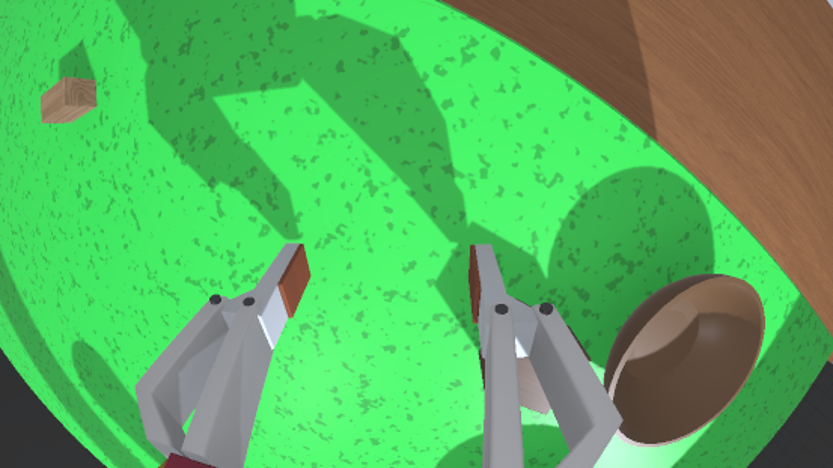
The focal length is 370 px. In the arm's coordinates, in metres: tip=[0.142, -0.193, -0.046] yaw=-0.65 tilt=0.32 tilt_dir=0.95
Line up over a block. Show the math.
Block: pixel (68, 100)
Spot straight below the gripper: (390, 251)
Gap right in the image ≈ -0.199 m
Gap up in the image ≈ 0.095 m
Image right, in the arm's axes = (cos(yaw), sin(yaw)) = (cos(-0.65), sin(-0.65)) = (0.796, -0.605)
Image up, in the arm's axes = (-sin(yaw), cos(yaw)) = (0.605, 0.796)
Move = gap right · image right + gap up · image up = -0.199 · (0.796, -0.605) + 0.095 · (0.605, 0.796) = (-0.101, 0.196) m
New position = tip + move = (0.142, -0.193) + (-0.101, 0.196) = (0.041, 0.003) m
Length of the move = √((-0.101)² + 0.196²) = 0.220 m
Already lined up (within 0.02 m)? 0.220 ≥ 0.02, so no
